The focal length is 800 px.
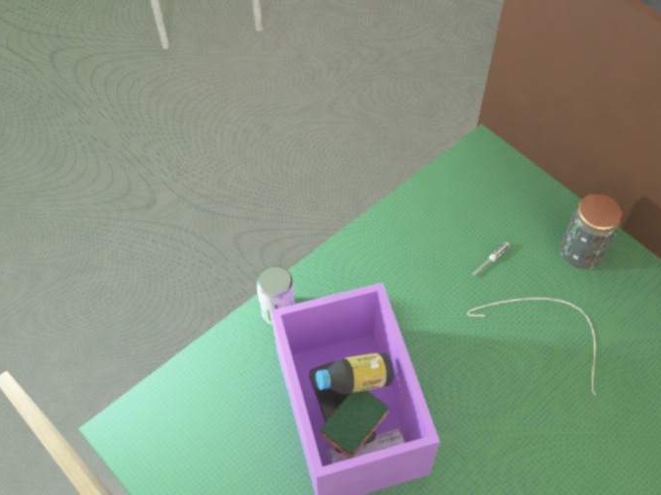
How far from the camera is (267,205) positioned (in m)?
2.787

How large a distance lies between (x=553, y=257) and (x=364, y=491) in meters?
0.622

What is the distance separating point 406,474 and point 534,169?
0.761 m

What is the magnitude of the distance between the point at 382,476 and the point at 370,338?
0.969ft

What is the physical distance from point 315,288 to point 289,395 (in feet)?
0.788

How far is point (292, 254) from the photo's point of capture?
267.6cm

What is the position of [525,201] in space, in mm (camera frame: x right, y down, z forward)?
(420, -98, 1703)

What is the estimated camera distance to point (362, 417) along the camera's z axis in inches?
52.42

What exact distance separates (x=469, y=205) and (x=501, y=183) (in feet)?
0.316

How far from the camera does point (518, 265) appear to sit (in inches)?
63.61

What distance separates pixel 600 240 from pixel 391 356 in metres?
0.471

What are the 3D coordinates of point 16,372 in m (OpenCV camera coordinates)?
(-0.950, 0.380, 2.459)

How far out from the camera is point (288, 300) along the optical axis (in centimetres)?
147.8

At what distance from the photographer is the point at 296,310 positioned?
137.3 centimetres

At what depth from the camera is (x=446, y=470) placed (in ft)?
4.560

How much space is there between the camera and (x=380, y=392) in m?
1.468

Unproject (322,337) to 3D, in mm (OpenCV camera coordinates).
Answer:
(-15, 167, 1484)

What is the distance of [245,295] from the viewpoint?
2595mm
